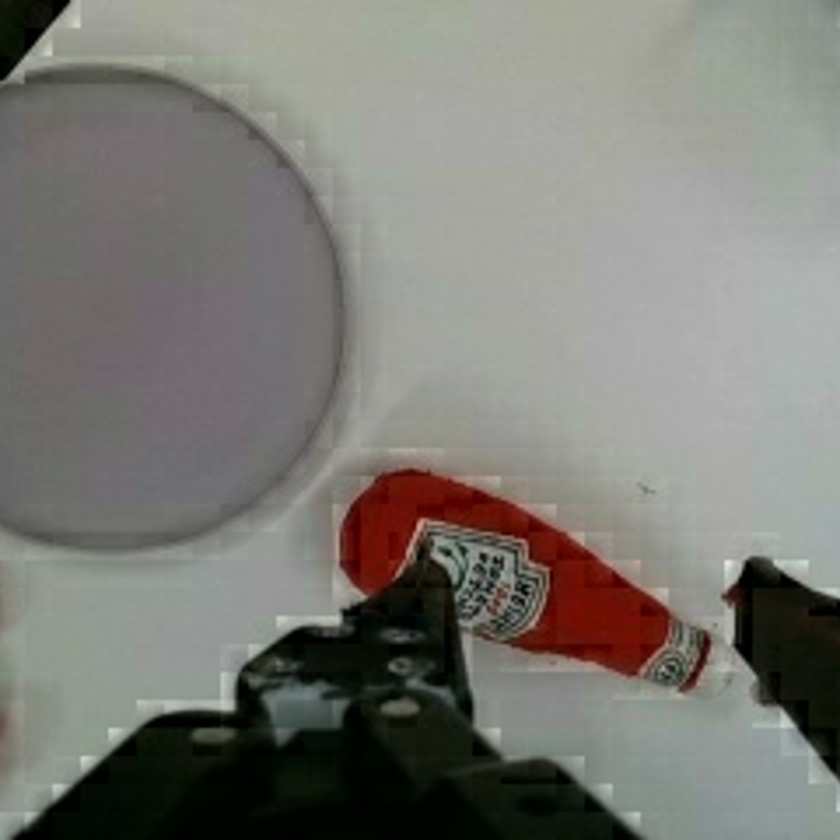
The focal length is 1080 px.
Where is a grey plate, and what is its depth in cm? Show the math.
Location: (103, 306)
Opposite edges: (103, 68), (103, 547)
Size in the image = 547 - 68 = 479 px
Actual size: about 24.1 cm
Distance from the camera = focal length * actual size / size in the image = 1080 * 24.1 / 479 = 54.3 cm
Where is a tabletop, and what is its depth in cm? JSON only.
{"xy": [719, 316], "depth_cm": 57.1}
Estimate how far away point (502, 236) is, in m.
0.567
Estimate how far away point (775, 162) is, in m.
0.577
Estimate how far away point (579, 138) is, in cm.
57.1
